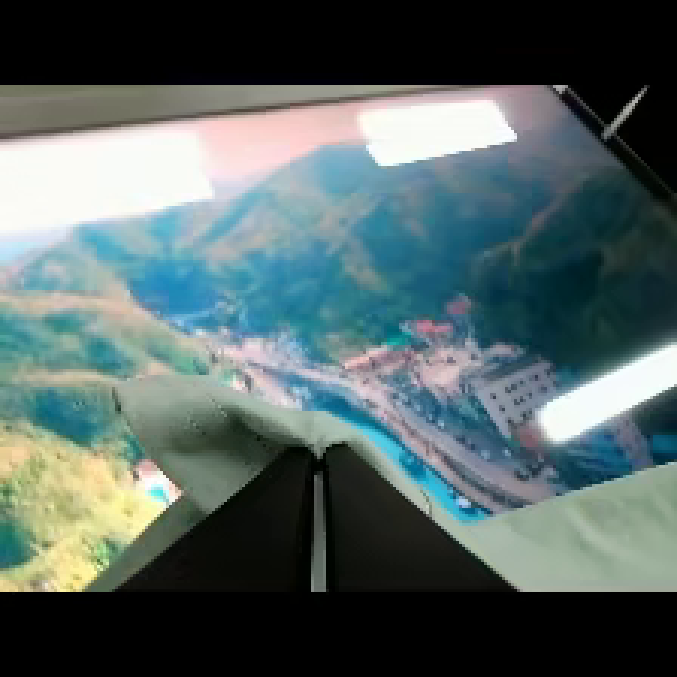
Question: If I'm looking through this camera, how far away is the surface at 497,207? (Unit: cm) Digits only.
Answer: 99.4

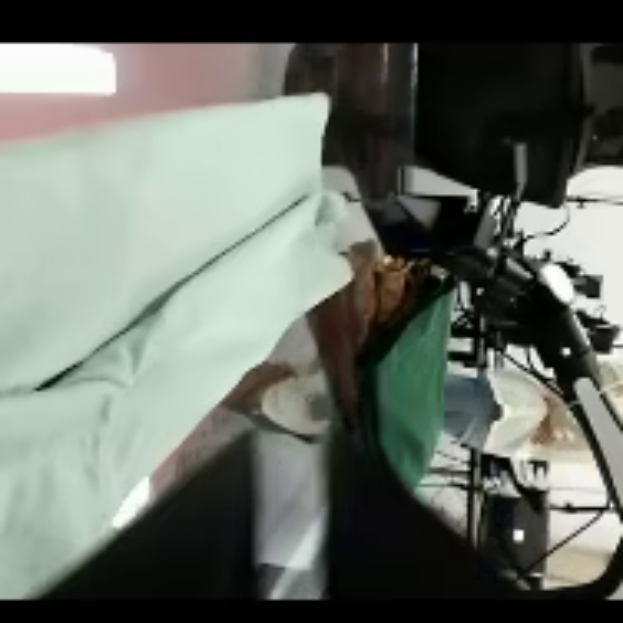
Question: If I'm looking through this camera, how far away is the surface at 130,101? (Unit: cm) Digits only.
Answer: 42.7

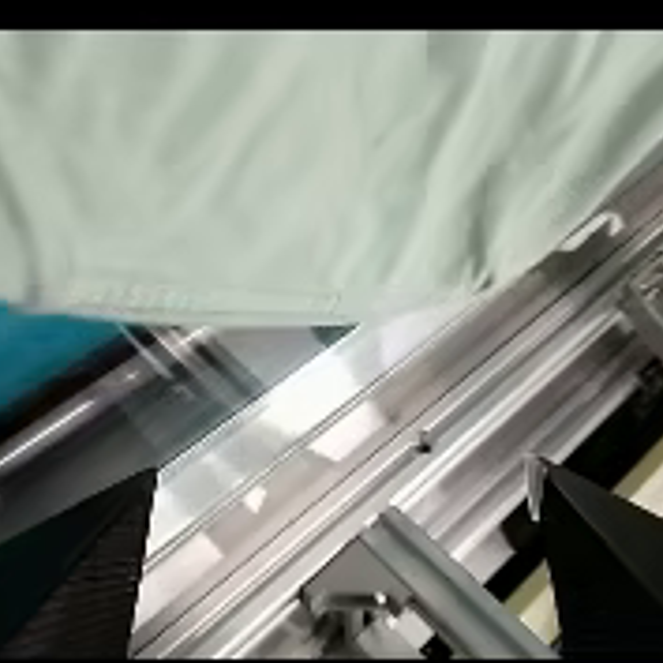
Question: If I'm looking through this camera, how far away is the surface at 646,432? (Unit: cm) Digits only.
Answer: 63.7

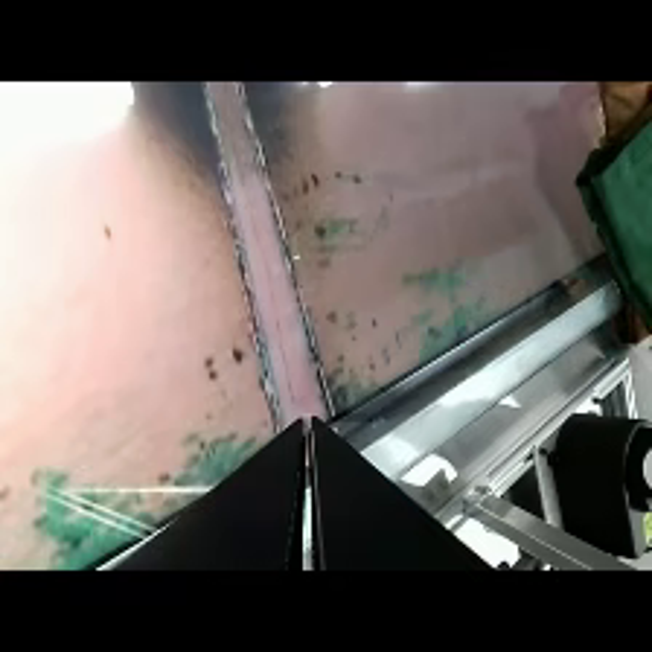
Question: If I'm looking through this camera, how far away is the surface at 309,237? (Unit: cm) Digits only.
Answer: 50.3

